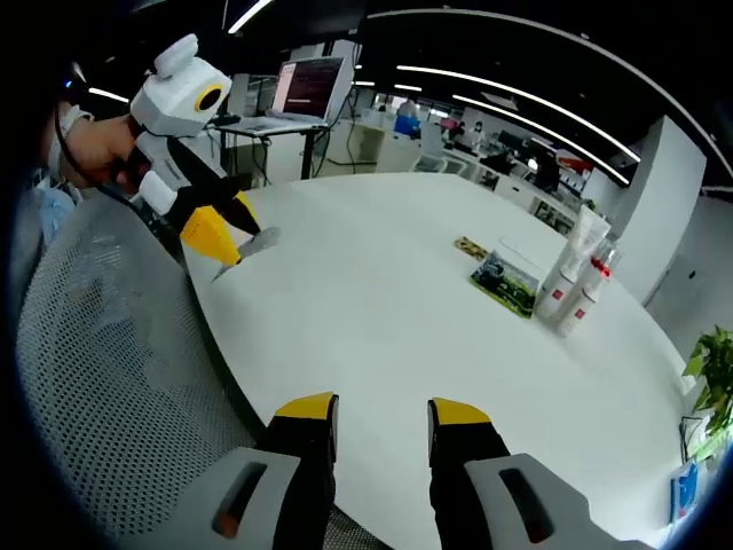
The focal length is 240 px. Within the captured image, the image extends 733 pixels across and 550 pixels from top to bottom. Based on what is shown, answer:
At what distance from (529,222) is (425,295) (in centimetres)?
72.3

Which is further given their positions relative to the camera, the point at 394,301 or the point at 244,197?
the point at 394,301

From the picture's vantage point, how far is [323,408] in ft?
0.286

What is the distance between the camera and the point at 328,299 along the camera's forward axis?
0.851 ft

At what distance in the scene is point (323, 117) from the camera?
58.5cm

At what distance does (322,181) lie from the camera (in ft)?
1.807

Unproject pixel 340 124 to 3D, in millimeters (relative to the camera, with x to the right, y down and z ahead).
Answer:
(-607, -2384, 2931)

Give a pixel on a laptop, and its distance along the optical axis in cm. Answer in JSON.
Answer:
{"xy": [304, 92], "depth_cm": 57.2}

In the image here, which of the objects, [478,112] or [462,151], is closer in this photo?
[462,151]

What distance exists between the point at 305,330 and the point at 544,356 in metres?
0.297

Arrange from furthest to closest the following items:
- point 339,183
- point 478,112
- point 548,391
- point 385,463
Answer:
point 478,112 → point 339,183 → point 548,391 → point 385,463

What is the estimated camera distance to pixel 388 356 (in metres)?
0.221

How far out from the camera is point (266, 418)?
5.84 inches

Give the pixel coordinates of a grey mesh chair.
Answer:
(103, 378)

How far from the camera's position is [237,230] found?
0.321 metres

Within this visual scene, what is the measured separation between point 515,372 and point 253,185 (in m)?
2.196

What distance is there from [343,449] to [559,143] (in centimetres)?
653.4

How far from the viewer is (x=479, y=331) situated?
0.892 feet

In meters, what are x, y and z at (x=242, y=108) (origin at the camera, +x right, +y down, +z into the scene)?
(-2.961, -3.783, 3.418)
